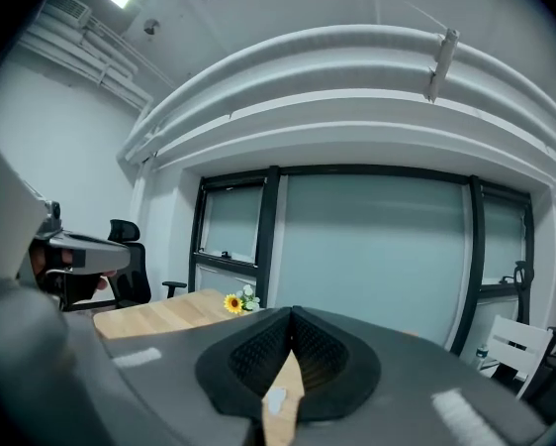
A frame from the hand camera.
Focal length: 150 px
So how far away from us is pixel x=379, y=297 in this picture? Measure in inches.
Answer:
Maybe 32.6 inches.
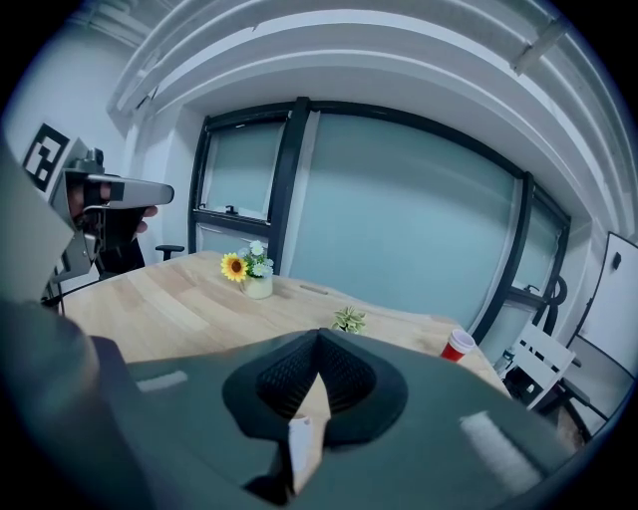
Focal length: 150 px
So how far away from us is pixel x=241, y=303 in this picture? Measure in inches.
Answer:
Maybe 17.2 inches.
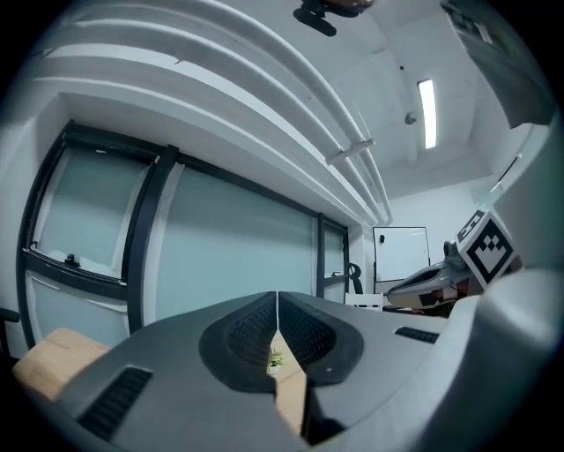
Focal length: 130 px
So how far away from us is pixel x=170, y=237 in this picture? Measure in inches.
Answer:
Maybe 26.4 inches.
